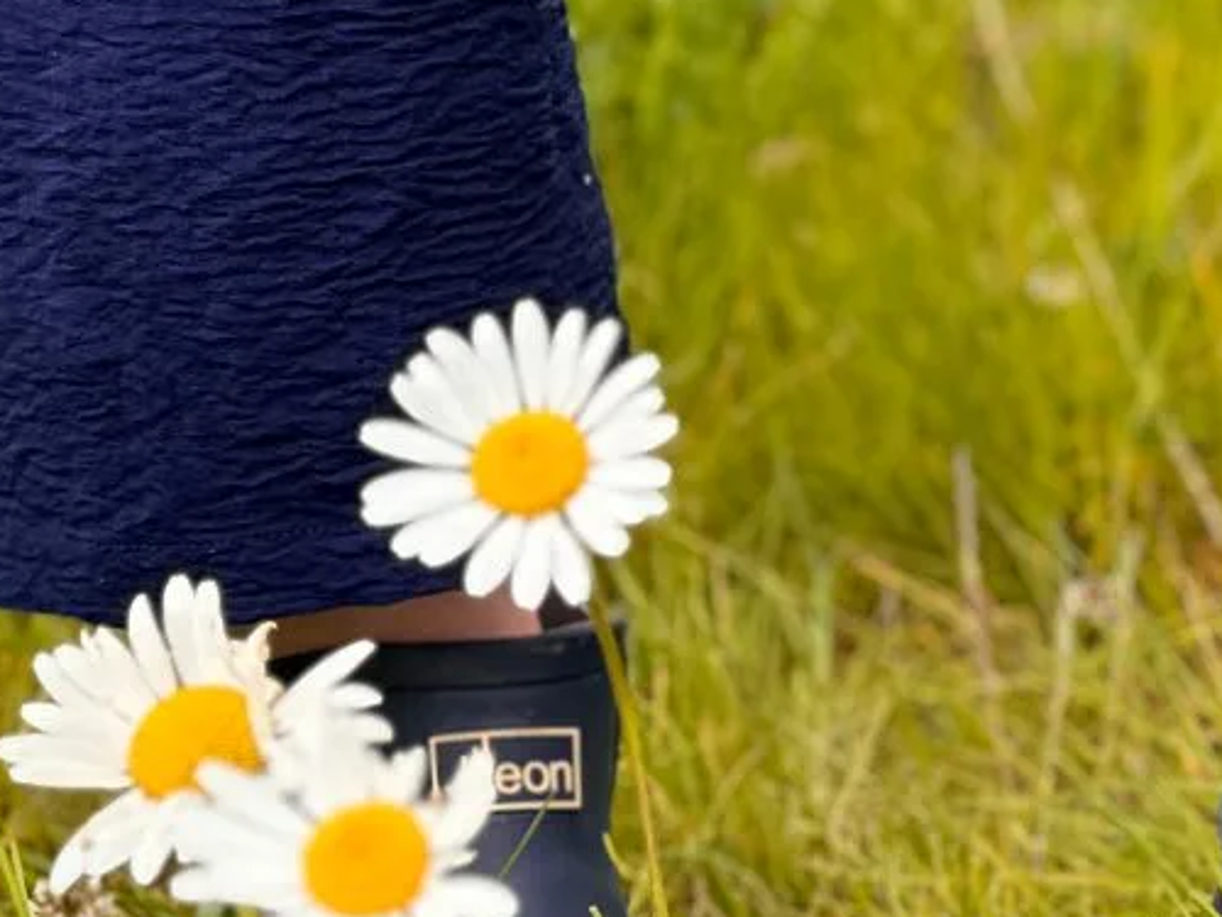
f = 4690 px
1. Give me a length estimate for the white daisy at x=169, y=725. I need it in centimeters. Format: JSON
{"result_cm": 6.5}
